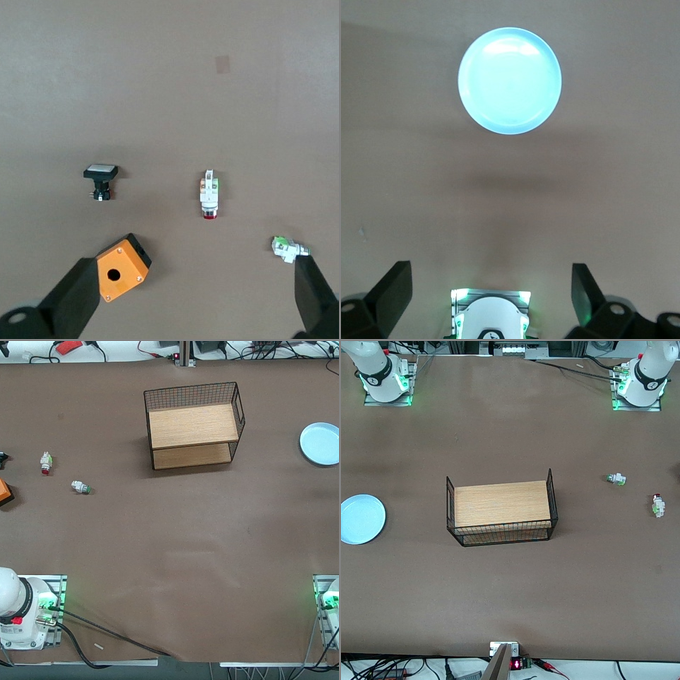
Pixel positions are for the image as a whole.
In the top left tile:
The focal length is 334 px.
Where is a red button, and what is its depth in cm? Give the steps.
Location: (209, 194)
Edge pixels: (208, 170), (208, 218)
Span in the image = 218 − 170 = 48 px
Physical span ≈ 8.3 cm
Depth = focal length × physical span / span in the image = 334 × 8.3 / 48 = 57.8 cm
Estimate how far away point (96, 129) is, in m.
0.586
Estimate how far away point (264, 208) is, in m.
0.599
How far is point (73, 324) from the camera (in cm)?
12.4
